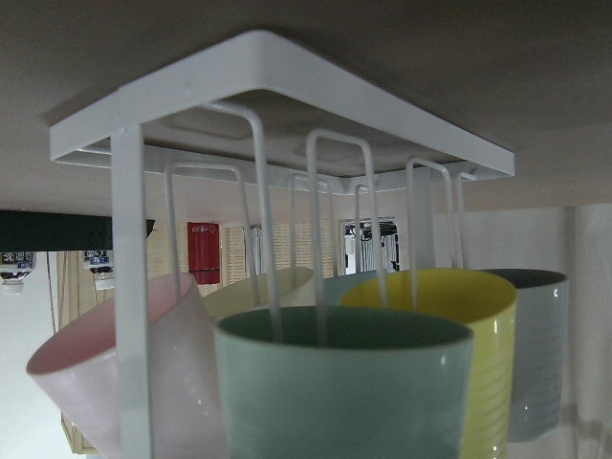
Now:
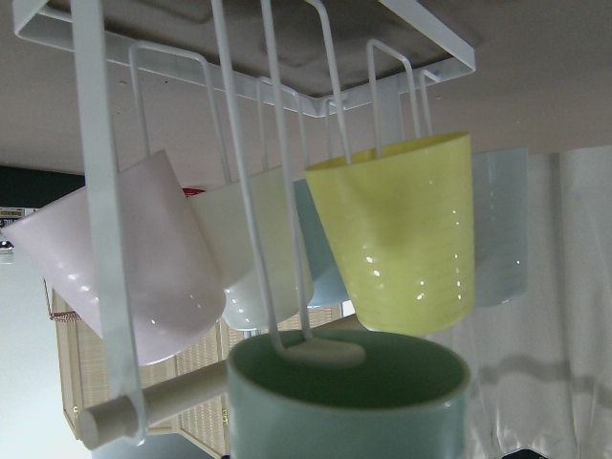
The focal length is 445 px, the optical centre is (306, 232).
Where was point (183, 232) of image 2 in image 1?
[211, 373]
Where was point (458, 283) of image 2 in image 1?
[495, 448]
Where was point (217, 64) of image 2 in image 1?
[249, 160]
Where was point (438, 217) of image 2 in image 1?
[482, 387]
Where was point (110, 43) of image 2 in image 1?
[144, 155]
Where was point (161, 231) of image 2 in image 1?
[189, 380]
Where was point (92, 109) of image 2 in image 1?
[130, 283]
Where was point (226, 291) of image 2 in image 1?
hidden
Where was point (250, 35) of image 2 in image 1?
[286, 146]
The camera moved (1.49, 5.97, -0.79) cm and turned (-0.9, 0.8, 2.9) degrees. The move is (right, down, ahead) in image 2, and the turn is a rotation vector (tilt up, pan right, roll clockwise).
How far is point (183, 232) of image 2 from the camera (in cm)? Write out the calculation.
Same point in image 1: (211, 373)
Lens distortion: small
Without the rotation = (211, 373) rotated by (0.9, -0.8, -2.9) degrees = (212, 371)
Parallax in y = 371 - 232 = 139 px
Pixels from centre = 371 - 232 = 139 px
Depth = (focal length * move down - pixels from centre * move ahead) / parallax = (445 * 5.97 - 139 * (-0.79)) / 139 = (2656.65 - (-109.81)) / 139 = 2766.46 / 139 = 19.9 cm
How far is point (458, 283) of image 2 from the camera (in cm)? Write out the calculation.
Same point in image 1: (495, 448)
Lens distortion: small
Without the rotation = (495, 448) rotated by (0.9, -0.8, -2.9) degrees = (497, 429)
Parallax in y = 429 - 283 = 146 px
Pixels from centre = 429 - 232 = 197 px
Depth = (focal length * move down - pixels from centre * move ahead) / parallax = (445 * 5.97 - 197 * (-0.79)) / 146 = (2656.65 - (-155.63)) / 146 = 2812.28 / 146 = 19.3 cm
